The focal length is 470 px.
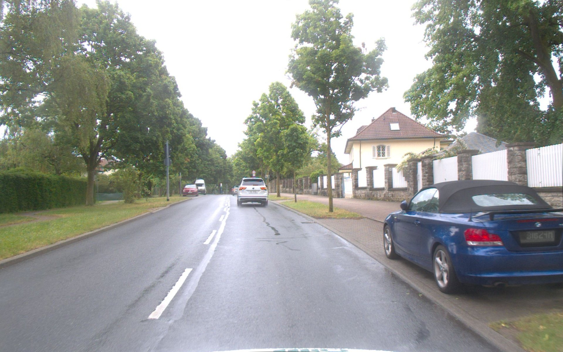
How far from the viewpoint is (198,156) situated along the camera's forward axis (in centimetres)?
7097

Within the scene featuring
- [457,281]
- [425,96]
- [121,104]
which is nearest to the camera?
[457,281]

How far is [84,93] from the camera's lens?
17.5 meters

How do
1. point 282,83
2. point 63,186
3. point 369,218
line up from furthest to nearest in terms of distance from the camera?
point 282,83, point 63,186, point 369,218

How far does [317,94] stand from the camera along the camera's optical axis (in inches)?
765

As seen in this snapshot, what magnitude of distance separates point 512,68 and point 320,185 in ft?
80.1

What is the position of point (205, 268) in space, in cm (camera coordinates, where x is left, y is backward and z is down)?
(135, -797, 153)

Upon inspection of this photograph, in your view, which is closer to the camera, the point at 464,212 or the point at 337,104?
the point at 464,212

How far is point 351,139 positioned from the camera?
195 ft

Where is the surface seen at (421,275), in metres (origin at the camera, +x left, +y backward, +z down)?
(-2.11, -7.41, 1.53)

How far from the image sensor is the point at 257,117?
39.5 m

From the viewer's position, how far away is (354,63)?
18.0 m

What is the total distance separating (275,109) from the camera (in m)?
40.2

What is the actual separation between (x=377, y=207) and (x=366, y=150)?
3917cm

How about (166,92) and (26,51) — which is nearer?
(26,51)

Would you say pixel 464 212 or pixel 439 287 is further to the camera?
pixel 439 287

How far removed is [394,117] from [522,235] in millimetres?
58403

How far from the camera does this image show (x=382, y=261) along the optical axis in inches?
345

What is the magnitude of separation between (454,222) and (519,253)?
1.24 metres

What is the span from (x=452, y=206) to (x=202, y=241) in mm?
6828

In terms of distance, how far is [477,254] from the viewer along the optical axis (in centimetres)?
560

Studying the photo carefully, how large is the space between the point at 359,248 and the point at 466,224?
15.7 feet

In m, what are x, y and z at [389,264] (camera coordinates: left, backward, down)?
(-1.83, -8.37, 1.54)
